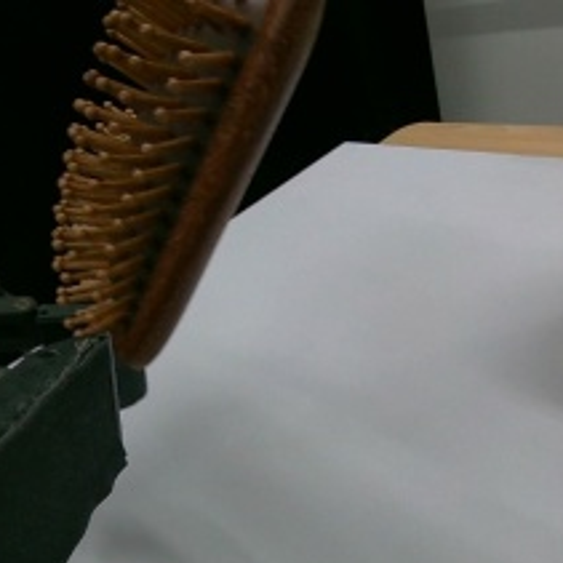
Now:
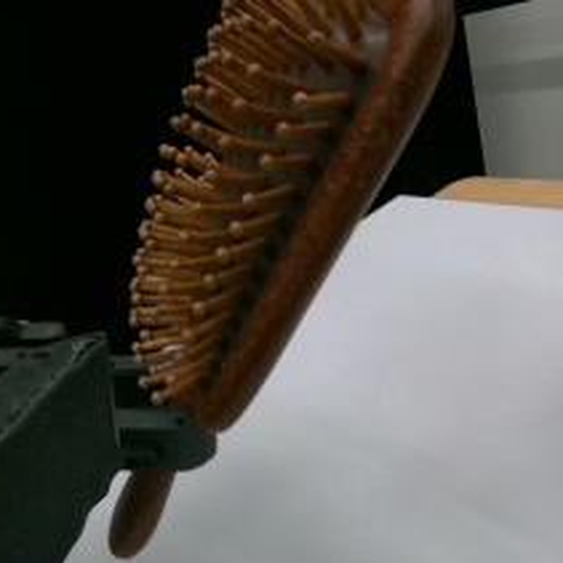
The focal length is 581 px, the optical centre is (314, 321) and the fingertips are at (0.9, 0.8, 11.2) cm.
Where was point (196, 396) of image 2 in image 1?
[117, 334]
